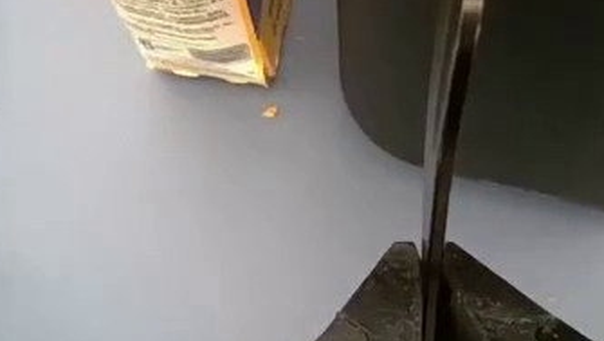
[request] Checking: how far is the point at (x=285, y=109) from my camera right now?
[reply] around 233 mm
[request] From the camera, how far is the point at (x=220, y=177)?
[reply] around 226 mm
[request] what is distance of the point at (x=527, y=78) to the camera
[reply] around 139 mm
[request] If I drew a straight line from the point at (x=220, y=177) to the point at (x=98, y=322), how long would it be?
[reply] around 66 mm
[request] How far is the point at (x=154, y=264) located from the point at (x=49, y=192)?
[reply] around 50 mm
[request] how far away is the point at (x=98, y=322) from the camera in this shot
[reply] around 211 mm
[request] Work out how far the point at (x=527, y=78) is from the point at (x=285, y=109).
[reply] around 112 mm
